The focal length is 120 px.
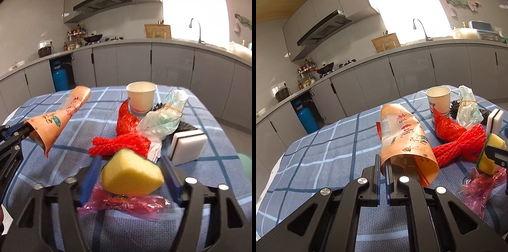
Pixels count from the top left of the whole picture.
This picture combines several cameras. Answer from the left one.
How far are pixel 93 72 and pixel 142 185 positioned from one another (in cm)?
169.0

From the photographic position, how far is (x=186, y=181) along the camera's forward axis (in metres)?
0.068

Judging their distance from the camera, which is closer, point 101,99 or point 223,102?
point 101,99

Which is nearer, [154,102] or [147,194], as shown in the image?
[147,194]

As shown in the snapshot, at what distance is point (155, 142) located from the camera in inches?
8.21

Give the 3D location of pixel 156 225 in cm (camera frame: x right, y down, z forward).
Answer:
(3.7, 12.6, 10.9)

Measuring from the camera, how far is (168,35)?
3.719 ft

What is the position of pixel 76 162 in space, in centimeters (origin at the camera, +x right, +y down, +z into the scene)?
(-9.3, 6.8, 20.2)

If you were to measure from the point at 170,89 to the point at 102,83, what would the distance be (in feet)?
4.247

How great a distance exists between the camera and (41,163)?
196mm

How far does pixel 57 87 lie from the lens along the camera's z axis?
1.612 meters

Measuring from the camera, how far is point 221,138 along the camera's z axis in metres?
0.225

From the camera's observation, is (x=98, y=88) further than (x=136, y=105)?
Yes

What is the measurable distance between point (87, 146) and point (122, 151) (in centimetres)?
13.5

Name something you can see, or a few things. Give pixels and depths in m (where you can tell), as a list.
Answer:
- pale green stool [251, 174]
- cup [141, 99]: 0.254 m
- yellow sponge [132, 174]: 0.113 m
- orange wrapper [62, 118]: 0.156 m
- pink wrapper [125, 203]: 0.118 m

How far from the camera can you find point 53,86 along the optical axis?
56.84 inches

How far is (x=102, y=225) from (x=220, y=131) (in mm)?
336

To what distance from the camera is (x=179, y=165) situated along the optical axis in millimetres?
186
